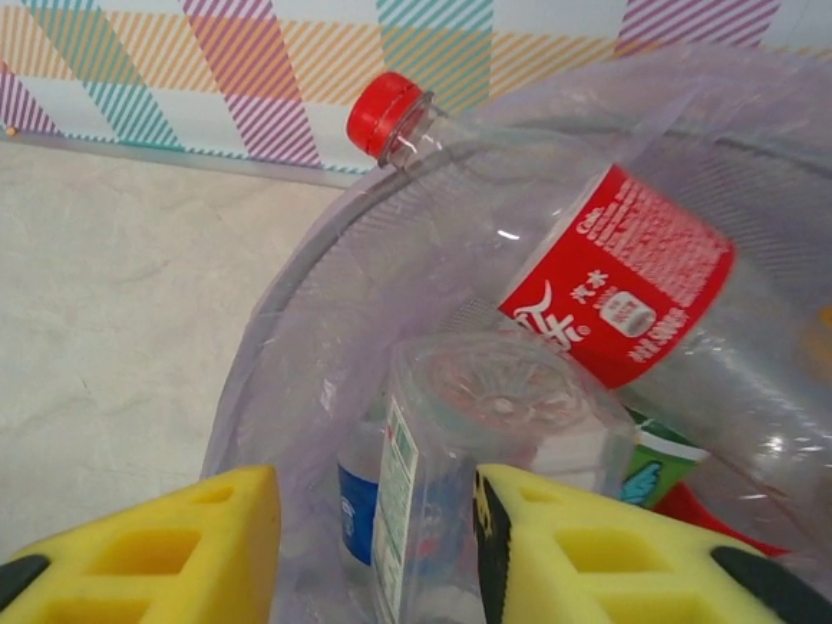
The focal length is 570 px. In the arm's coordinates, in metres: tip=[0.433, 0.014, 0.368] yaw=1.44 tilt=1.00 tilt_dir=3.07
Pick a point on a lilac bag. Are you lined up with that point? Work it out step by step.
Lilac bag: at (344, 223)
Going straight down, the gripper lands at: (399, 542)
Offset right in the picture ≈ -0.016 m
Offset up in the picture ≈ 0.105 m
Picture right, in the arm's axes = (cos(yaw), sin(yaw)) = (cos(1.44), sin(1.44)) = (0.130, 0.991)
Picture up, in the arm's axes = (-sin(yaw), cos(yaw)) = (-0.991, 0.130)
Move = offset right × picture right + offset up × picture up = -0.016 × (0.130, 0.991) + 0.105 × (-0.991, 0.130) = (-0.106, -0.002) m
Goal = tip + move = (0.433, 0.014) + (-0.106, -0.002) = (0.327, 0.012) m
Distance to move = √((-0.106)² + (-0.002)²) = 0.106 m
Lined up (within 0.02 m)? 0.106 ≥ 0.02, so no
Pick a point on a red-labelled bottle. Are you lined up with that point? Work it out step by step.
Red-labelled bottle: at (617, 280)
Going straight down, the gripper lands at: (399, 542)
Offset right in the picture ≈ 0.065 m
Offset up in the picture ≈ 0.063 m
Picture right, in the arm's axes = (cos(yaw), sin(yaw)) = (cos(1.44), sin(1.44)) = (0.130, 0.991)
Picture up, in the arm's axes = (-sin(yaw), cos(yaw)) = (-0.991, 0.130)
Move = offset right × picture right + offset up × picture up = 0.065 × (0.130, 0.991) + 0.063 × (-0.991, 0.130) = (-0.054, 0.073) m
Goal = tip + move = (0.433, 0.014) + (-0.054, 0.073) = (0.379, 0.087) m
Distance to move = √((-0.054)² + 0.073²) = 0.091 m
Lined up (within 0.02 m)? 0.091 ≥ 0.02, so no
